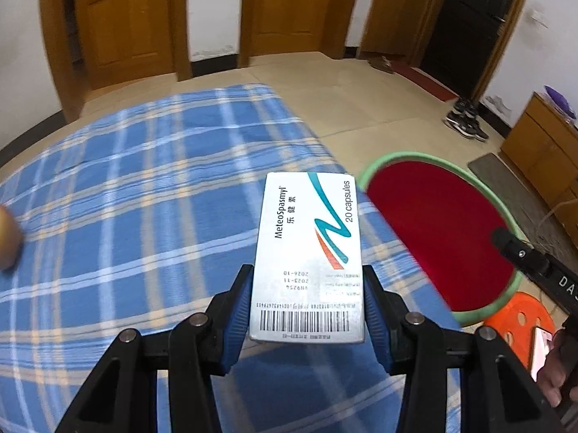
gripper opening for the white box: 4.7 cm
